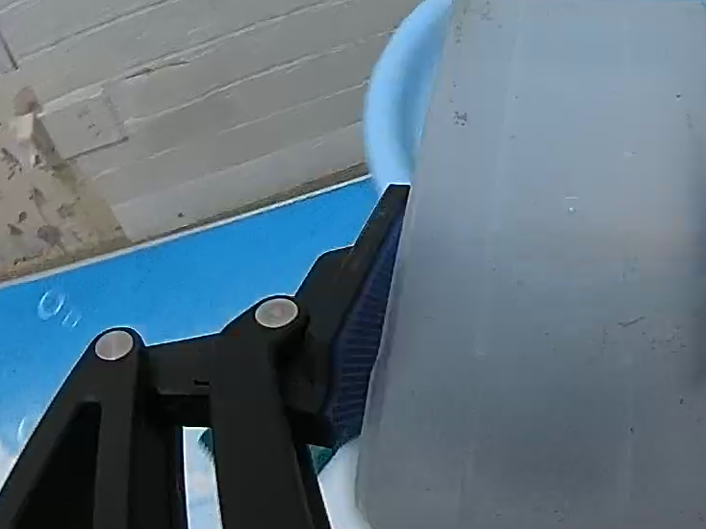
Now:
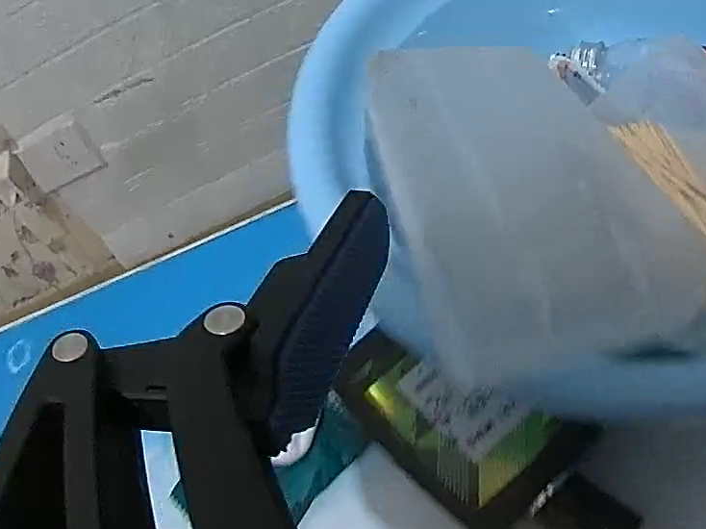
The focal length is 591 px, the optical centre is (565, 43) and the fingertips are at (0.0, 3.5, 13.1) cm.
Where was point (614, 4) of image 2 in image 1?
[648, 41]
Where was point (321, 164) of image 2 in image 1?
[400, 146]
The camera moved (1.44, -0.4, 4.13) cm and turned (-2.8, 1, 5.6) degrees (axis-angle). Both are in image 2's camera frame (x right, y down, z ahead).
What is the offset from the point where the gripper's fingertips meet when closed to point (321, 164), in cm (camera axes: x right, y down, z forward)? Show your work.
In image 1: (400, 146)
Lens distortion: too large to triangulate
Estimated depth: about 16.8 cm
Right of the camera: about -7.5 cm
Down from the camera: about 3.7 cm
Offset = (right, down, depth) - fingertips = (-7.5, 3.7, 16.8) - (0.0, 3.5, 13.1) = (-7.5, 0.2, 3.7) cm
If I closed now, would that point be between the fingertips? no
